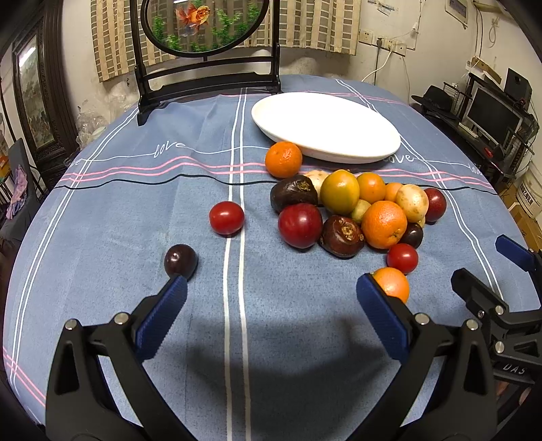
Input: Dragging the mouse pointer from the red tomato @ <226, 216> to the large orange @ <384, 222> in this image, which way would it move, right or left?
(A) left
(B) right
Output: (B) right
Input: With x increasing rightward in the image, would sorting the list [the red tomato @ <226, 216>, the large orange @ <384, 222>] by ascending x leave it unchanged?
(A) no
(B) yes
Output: (B) yes
